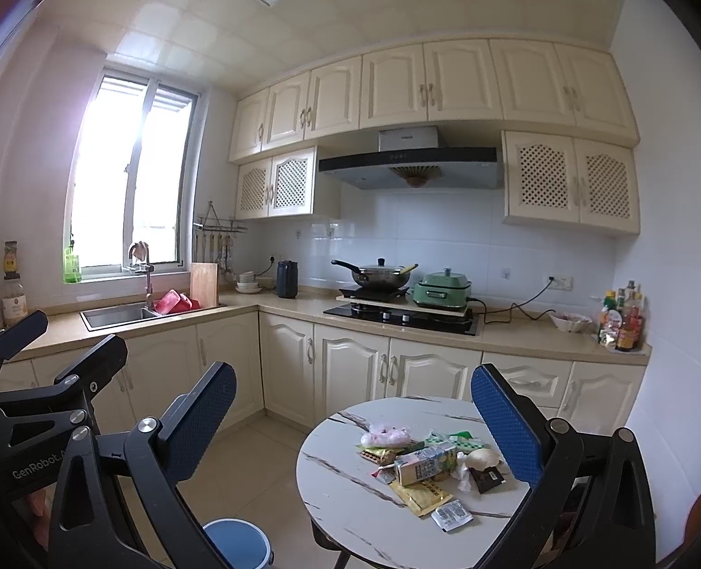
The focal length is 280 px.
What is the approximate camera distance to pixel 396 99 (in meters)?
1.217

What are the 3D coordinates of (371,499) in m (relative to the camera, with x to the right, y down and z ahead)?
(0.036, 0.370, 0.379)

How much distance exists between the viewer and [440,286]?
3.851ft

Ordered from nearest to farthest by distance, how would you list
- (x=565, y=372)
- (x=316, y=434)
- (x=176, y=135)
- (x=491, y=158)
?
(x=316, y=434)
(x=565, y=372)
(x=491, y=158)
(x=176, y=135)

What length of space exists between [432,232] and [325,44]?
1385 millimetres

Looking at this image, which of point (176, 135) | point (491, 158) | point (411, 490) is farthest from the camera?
point (176, 135)

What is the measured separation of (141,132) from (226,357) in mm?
1597

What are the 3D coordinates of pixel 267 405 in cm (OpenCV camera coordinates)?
(-52.4, 76.4, 161.2)

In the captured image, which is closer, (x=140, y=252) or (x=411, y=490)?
(x=411, y=490)

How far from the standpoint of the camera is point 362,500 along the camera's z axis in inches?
14.90

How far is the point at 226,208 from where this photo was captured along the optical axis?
190.5cm

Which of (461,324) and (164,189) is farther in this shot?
(164,189)

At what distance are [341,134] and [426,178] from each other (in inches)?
20.84

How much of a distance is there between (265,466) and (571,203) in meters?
1.966

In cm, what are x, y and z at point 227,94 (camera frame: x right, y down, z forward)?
(-98.5, -151.9, 170.9)

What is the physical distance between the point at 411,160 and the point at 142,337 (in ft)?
4.614

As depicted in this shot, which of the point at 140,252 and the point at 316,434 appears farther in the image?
the point at 140,252

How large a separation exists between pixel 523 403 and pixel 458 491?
1.547 feet

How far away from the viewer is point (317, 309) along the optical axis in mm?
1497

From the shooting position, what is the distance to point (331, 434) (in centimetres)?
57.3

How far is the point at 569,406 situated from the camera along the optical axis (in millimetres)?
816

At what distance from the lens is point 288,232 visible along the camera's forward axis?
2.111 m

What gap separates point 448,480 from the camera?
1.358ft
